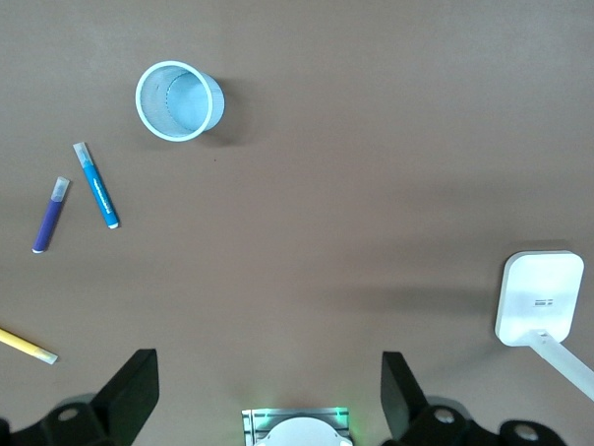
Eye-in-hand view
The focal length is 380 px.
**How far back from the lens is the spot at pixel (267, 222)? Tell me briefly.**
The spot at pixel (267, 222) has a depth from the camera of 58.9 cm.

**How far back from the lens is the blue cup @ (177, 101)? Tell me briefly.**
The blue cup @ (177, 101) has a depth from the camera of 53.0 cm.

**How far back from the lens is the spot at pixel (294, 316)? Tell me briefly.**
The spot at pixel (294, 316) has a depth from the camera of 63.9 cm.

**How far back from the lens is the spot at pixel (52, 333)? Tell me briefly.**
The spot at pixel (52, 333) has a depth from the camera of 65.3 cm.

**How far back from the lens is the spot at pixel (220, 441)? Tell me briefly.**
The spot at pixel (220, 441) has a depth from the camera of 72.5 cm.

**How far back from the lens is the spot at pixel (446, 379)? Tell me briefly.**
The spot at pixel (446, 379) has a depth from the camera of 67.7 cm.

**distance camera the spot at pixel (199, 292)
Tell me briefly.**
Measured from the camera, the spot at pixel (199, 292) is 62.7 cm away.

